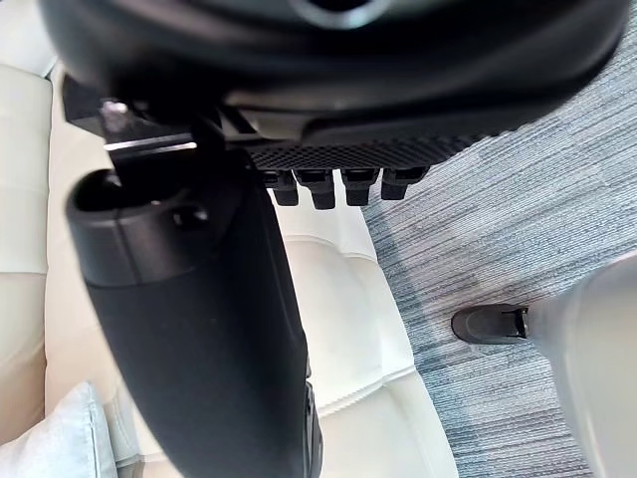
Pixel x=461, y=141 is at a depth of 0.065 metres.
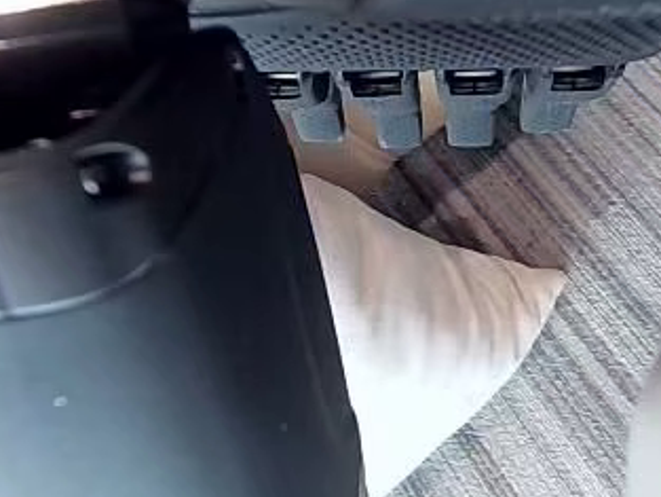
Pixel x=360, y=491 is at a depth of 0.086 metres.
